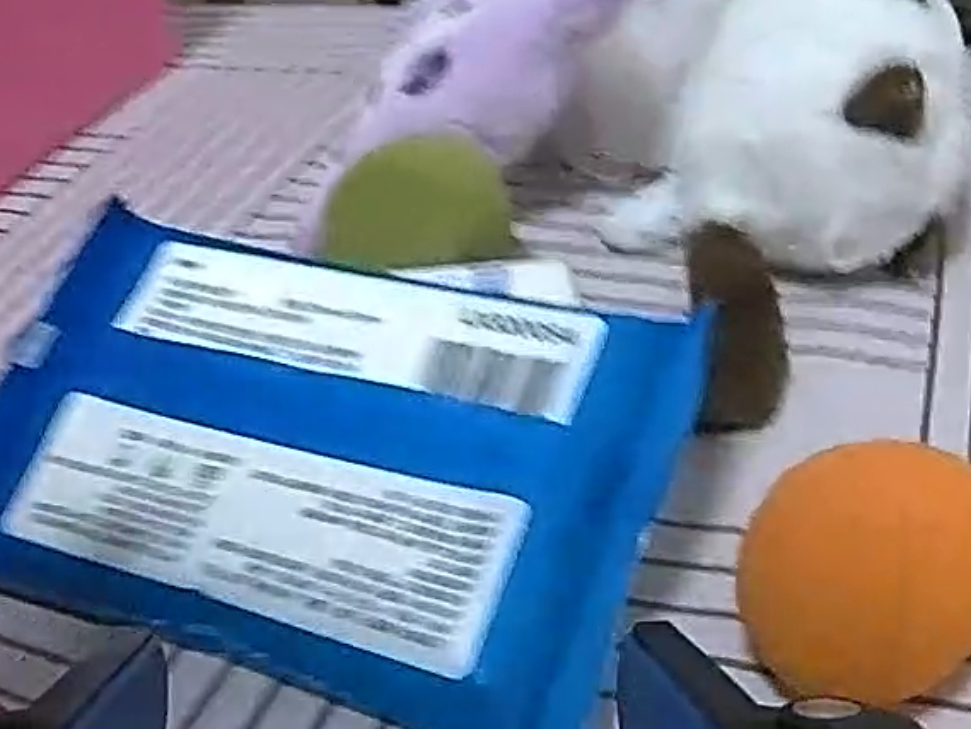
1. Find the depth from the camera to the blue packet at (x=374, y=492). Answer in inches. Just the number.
7.9
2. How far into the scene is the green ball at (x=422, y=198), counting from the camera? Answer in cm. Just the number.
27.4
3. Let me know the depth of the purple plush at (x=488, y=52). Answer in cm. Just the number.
30.4
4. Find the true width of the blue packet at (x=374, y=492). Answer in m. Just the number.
0.071
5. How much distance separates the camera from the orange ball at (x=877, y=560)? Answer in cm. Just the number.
16.9
